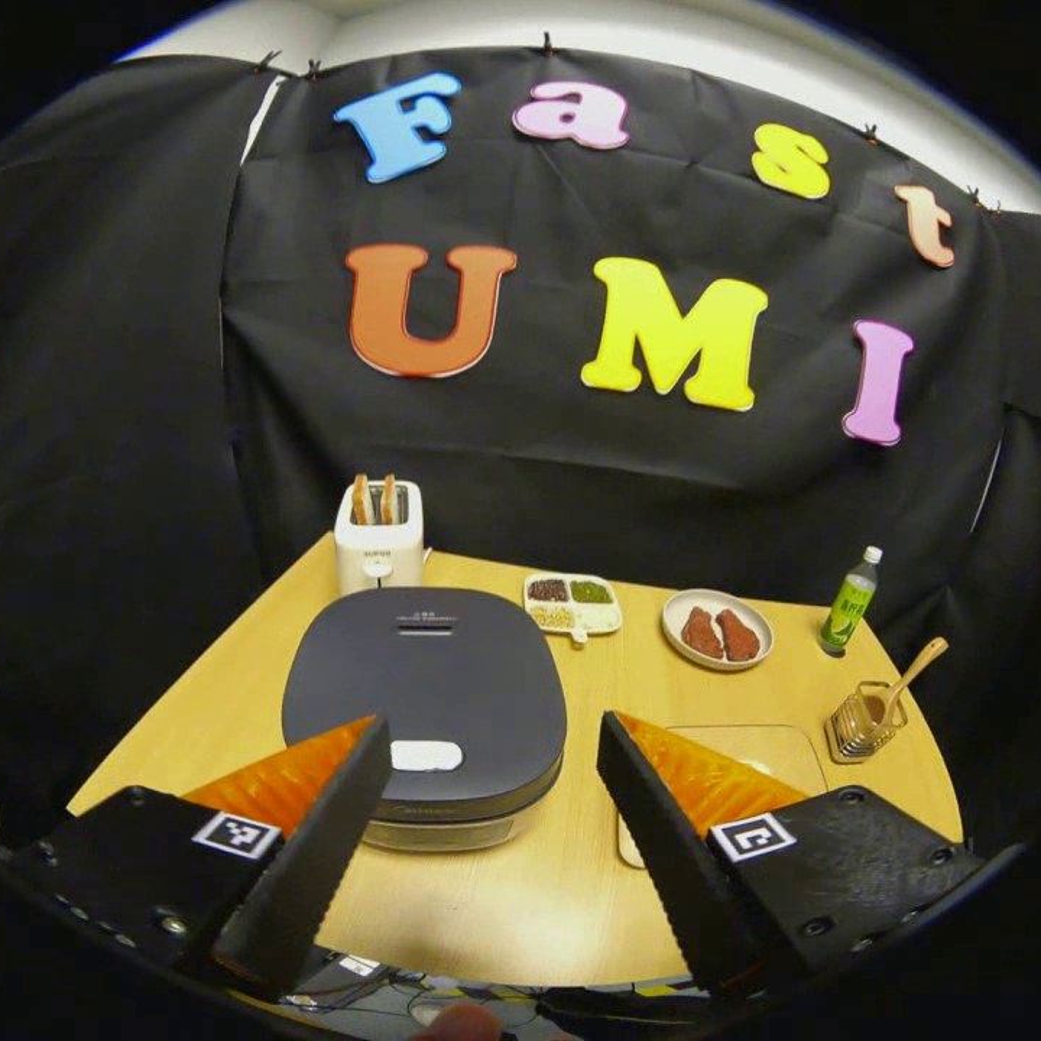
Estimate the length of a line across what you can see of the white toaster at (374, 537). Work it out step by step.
Physical span: about 11.7 cm
Endpoints: (334, 541), (422, 533)
Span in pixels = sqrt((422 - 334)^2 + (541 - 533)^2) = 88 px
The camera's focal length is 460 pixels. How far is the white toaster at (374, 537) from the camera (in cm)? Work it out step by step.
Depth = focal length * physical span / span in pixels = 460 * 11.7 / 88 = 61.2 cm
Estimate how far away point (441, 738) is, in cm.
27.8
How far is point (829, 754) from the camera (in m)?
0.430
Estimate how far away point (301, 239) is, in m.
0.685
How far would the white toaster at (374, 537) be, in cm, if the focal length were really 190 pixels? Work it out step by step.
Depth = focal length * physical span / span in pixels = 190 * 11.7 / 88 = 25.3 cm
